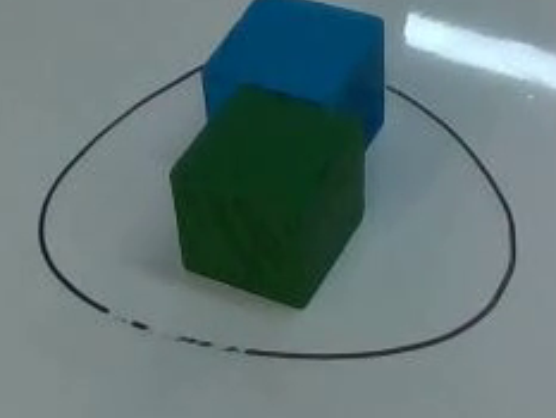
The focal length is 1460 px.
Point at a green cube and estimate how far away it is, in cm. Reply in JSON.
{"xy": [268, 185], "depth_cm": 47.6}
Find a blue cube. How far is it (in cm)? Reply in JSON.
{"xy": [306, 51], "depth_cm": 51.4}
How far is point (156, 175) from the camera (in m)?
0.56
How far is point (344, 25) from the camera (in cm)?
52.1
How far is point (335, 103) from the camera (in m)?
0.50
